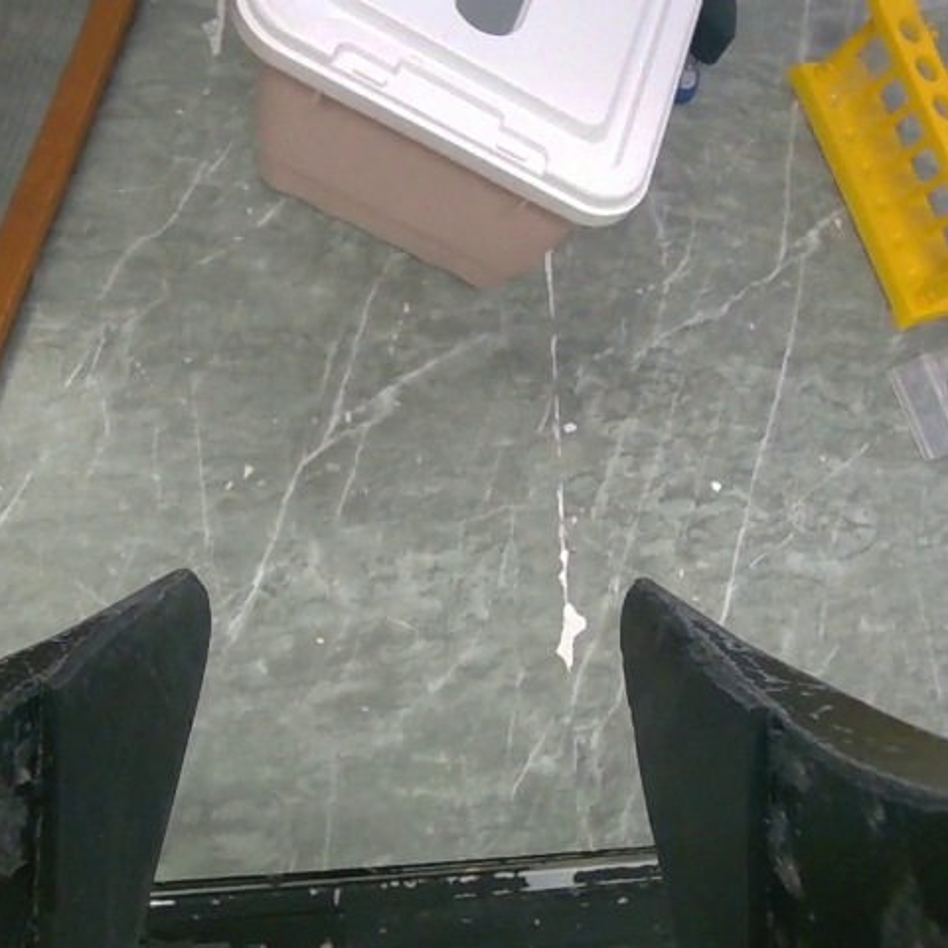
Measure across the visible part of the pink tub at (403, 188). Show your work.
Actual size ~ 21.4 cm
Edge pixels: (259, 143), (658, 143)
Apparent size = 658 - 259 = 399 px
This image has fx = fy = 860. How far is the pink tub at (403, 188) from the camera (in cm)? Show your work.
Depth = focal length * actual size / apparent size = 860 * 21.4 / 399 = 46.1 cm
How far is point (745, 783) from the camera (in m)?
0.09
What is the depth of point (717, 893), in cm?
9.4
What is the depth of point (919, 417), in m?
0.65
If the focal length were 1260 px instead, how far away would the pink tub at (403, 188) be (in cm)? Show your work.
Depth = focal length * actual size / apparent size = 1260 * 21.4 / 399 = 67.6 cm
